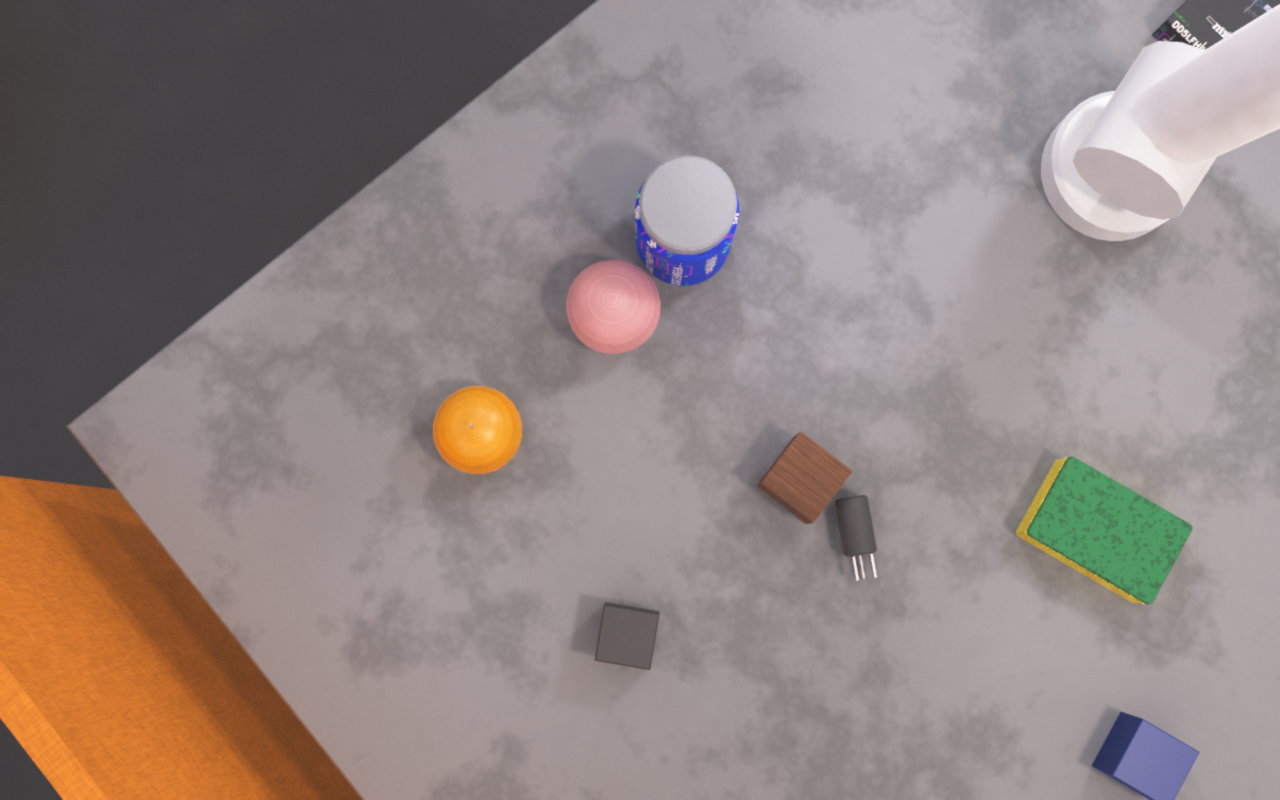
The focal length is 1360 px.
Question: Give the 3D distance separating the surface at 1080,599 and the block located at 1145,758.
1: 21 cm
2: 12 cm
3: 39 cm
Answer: 2

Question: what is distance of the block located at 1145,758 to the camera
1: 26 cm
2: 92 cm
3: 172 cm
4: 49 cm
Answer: 2

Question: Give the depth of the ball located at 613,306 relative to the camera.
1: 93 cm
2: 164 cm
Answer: 1

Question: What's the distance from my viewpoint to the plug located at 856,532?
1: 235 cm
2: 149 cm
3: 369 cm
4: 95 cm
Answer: 4

